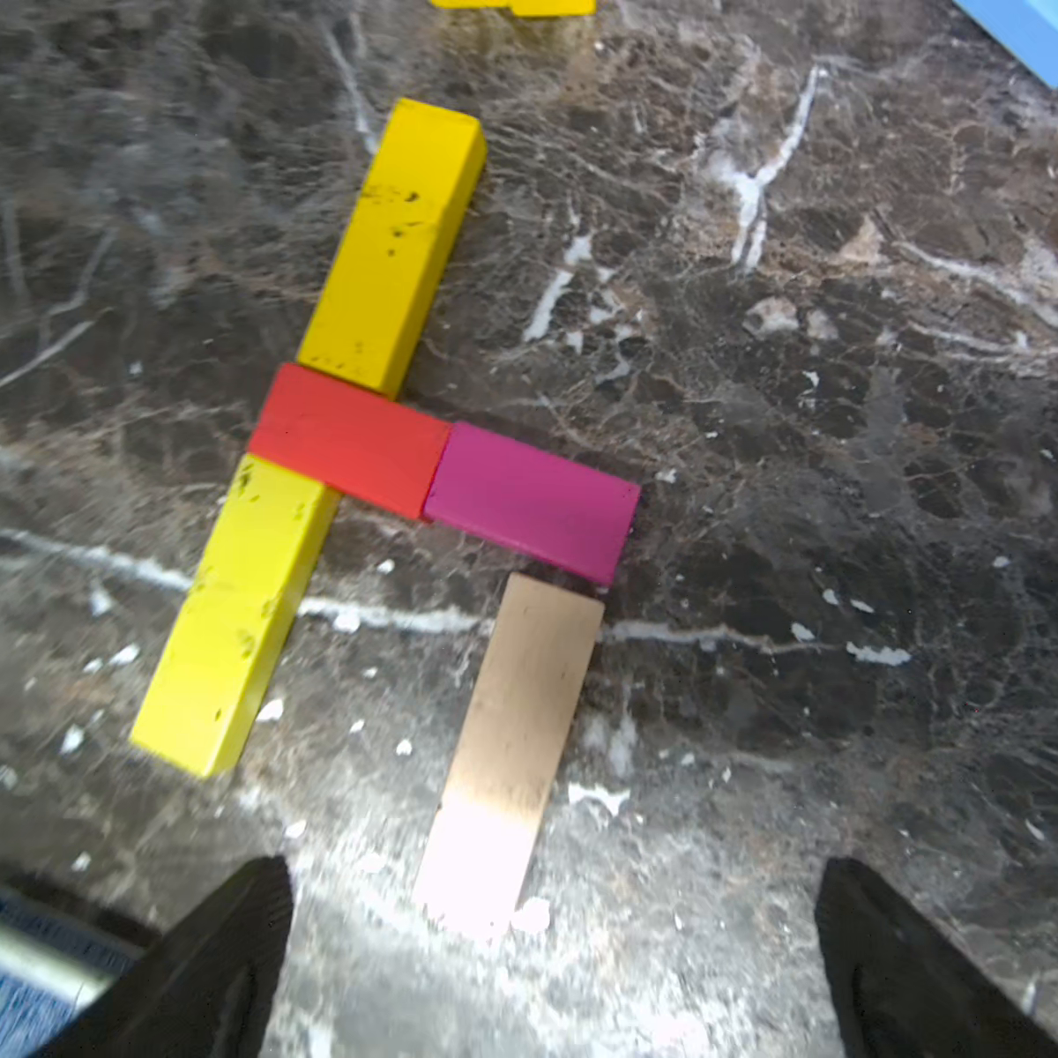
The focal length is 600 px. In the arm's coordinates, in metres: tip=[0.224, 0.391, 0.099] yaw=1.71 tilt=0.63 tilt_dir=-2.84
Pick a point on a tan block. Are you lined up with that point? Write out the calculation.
Tan block: at (521, 724)
Spot straight below the gripper: (585, 771)
Gap right in the image ~ -0.017 m
Gap up in the image ~ 0.015 m
Image right, in the arm's axes = (cos(yaw), sin(yaw)) = (cos(1.71), sin(1.71)) = (-0.139, 0.990)
Image up, in the arm's axes = (-sin(yaw), cos(yaw)) = (-0.990, -0.139)
Move = gap right * image right + gap up * image up = -0.017 * (-0.139, 0.990) + 0.015 * (-0.990, -0.139) = (-0.012, -0.019) m
New position = tip + move = (0.224, 0.391) + (-0.012, -0.019) = (0.212, 0.372) m
Length of the move = sqrt((-0.012)**2 + (-0.019)**2) = 0.022 m
Lined up (within 0.02 m)? 0.022 >= 0.02, so no
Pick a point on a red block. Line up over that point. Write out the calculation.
Red block: at (347, 440)
Spot straight below the gripper: (585, 771)
Gap right in the image ~ -0.072 m
Gap up in the image ~ 0.093 m
Image right, in the arm's axes = (cos(yaw), sin(yaw)) = (cos(1.71), sin(1.71)) = (-0.139, 0.990)
Image up, in the arm's axes = (-sin(yaw), cos(yaw)) = (-0.990, -0.139)
Move = gap right * image right + gap up * image up = -0.072 * (-0.139, 0.990) + 0.093 * (-0.990, -0.139) = (-0.082, -0.084) m
New position = tip + move = (0.224, 0.391) + (-0.082, -0.084) = (0.142, 0.307) m
Length of the move = sqrt((-0.082)**2 + (-0.084)**2) = 0.117 m
Lined up before the move (within 0.02 m)? 0.117 >= 0.02, so no
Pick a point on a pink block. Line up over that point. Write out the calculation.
Pink block: at (529, 502)
Spot straight below the gripper: (585, 771)
Gap right in the image ~ -0.015 m
Gap up in the image ~ 0.074 m
Image right, in the arm's axes = (cos(yaw), sin(yaw)) = (cos(1.71), sin(1.71)) = (-0.139, 0.990)
Image up, in the arm's axes = (-sin(yaw), cos(yaw)) = (-0.990, -0.139)
Move = gap right * image right + gap up * image up = -0.015 * (-0.139, 0.990) + 0.074 * (-0.990, -0.139) = (-0.071, -0.025) m
New position = tip + move = (0.224, 0.391) + (-0.071, -0.025) = (0.153, 0.366) m
Length of the move = sqrt((-0.071)**2 + (-0.025)**2) = 0.075 m
Lined up before the move (within 0.02 m)? 0.075 >= 0.02, so no
